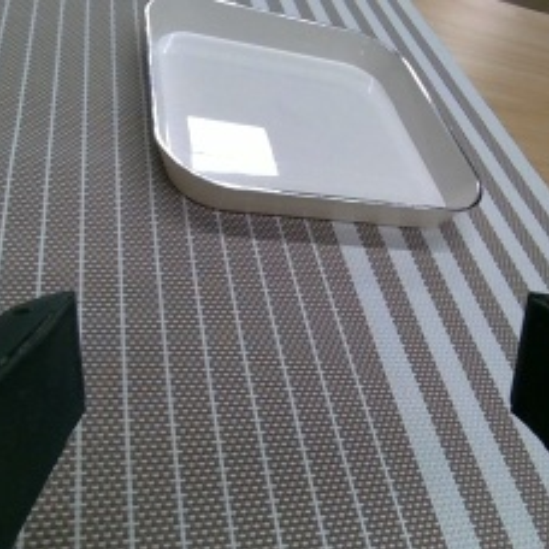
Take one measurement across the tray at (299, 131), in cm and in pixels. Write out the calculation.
Real size ≈ 14.7 cm
Opposite edges: (152, 99), (442, 124)
Size in the image = √((442 - 152)² + (124 - 99)²) = 291 px
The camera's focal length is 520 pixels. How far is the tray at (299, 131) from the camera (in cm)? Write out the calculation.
Depth = focal length · real size / size in the image = 520 · 14.7 / 291 = 26.3 cm
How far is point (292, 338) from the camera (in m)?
0.181
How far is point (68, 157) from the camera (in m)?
0.204
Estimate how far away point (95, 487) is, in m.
0.134
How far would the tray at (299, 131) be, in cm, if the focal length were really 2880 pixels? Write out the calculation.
Depth = focal length · real size / size in the image = 2880 · 14.7 / 291 = 145.5 cm
